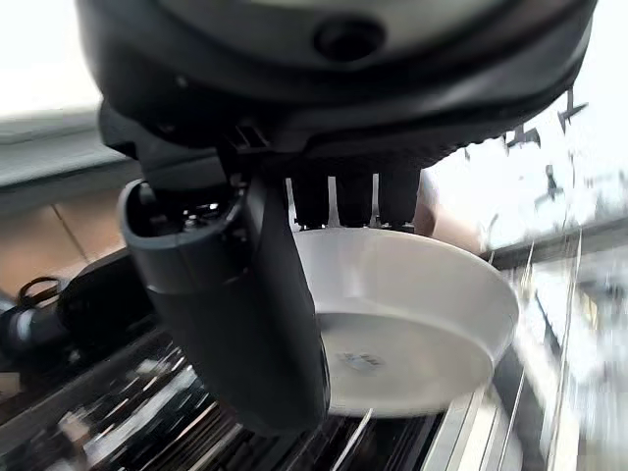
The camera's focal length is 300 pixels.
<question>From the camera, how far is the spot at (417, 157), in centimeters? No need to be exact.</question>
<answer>7</answer>
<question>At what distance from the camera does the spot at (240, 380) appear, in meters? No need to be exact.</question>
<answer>0.07</answer>
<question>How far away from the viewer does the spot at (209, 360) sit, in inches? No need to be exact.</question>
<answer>3</answer>
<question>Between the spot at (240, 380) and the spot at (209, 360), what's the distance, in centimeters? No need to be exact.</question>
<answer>1</answer>
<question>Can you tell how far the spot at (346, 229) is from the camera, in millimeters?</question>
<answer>125</answer>
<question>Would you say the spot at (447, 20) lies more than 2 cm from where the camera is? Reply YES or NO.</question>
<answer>YES.</answer>
